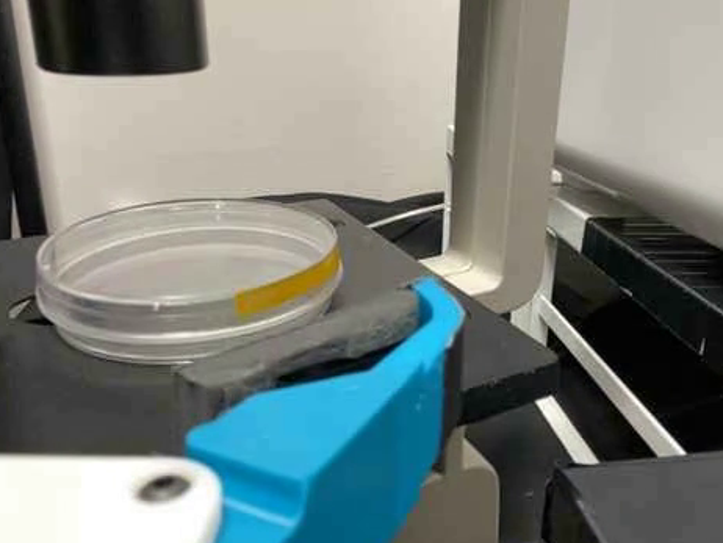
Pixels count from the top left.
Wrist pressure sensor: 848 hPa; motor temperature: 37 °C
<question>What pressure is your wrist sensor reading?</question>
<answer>848 hPa</answer>
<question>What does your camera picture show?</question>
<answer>It shows a blue and grey gripper finger near a clear round dish resting on a dark platform in what looks like a lab.</answer>
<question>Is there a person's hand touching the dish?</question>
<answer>No, there isn't.</answer>
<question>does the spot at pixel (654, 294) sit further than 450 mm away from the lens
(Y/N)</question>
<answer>N</answer>
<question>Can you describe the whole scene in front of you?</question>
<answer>A clear, round, lidded dish with a yellow strip on its side sits on a dark flat surface, with a blue and grey gripper finger in front of it. A black cylindrical part hangs above at the upper left, and a beige upright frame stands behind the surface. The background has a pale wall, with black and white equipment on the right.</answer>
